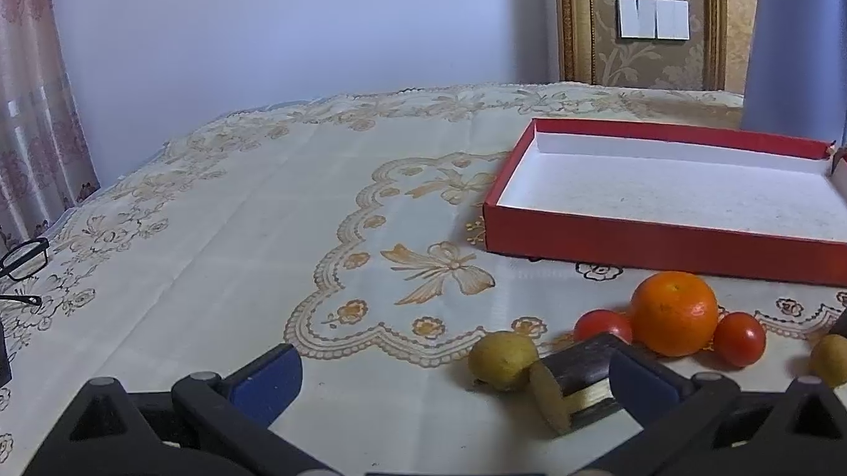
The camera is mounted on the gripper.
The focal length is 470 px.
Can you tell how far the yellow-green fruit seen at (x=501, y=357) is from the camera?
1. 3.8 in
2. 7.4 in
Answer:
2
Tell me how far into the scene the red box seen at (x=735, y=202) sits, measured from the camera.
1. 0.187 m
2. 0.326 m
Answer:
2
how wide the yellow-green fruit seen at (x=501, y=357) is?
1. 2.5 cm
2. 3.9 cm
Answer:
1
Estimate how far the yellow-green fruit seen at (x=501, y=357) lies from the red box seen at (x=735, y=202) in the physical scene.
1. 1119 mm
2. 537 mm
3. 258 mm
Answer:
3
